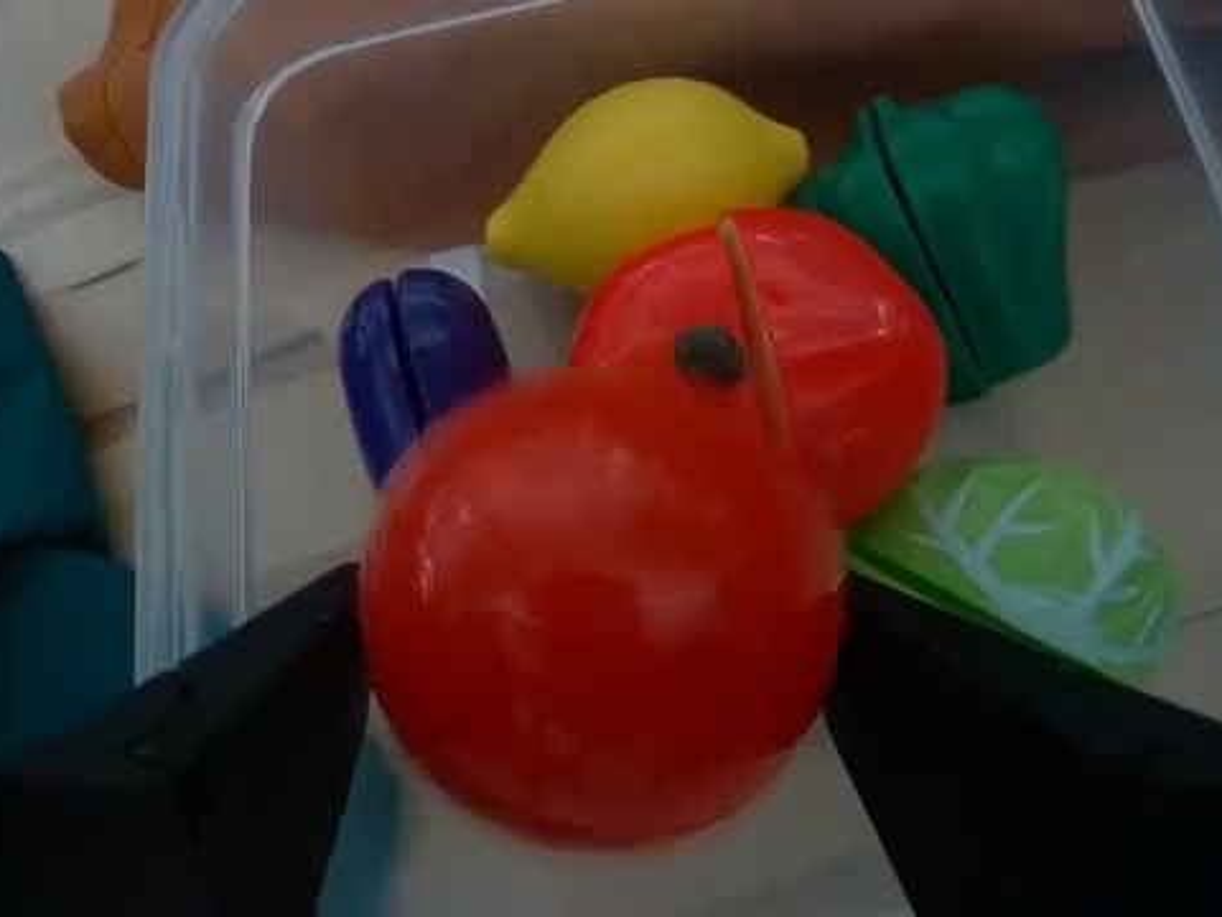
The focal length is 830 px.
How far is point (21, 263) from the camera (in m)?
0.217
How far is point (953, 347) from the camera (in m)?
0.139
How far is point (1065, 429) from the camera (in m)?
0.166
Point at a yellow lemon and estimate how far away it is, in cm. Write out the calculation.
Position in the image: (660, 156)
Opposite edges: (487, 243), (762, 115)
Size in the image = √((762 - 487)² + (243 - 115)²) = 303 px
True size ≈ 5.7 cm
Distance from the camera = focal length · true size / size in the image = 830 · 5.7 / 303 = 15.6 cm
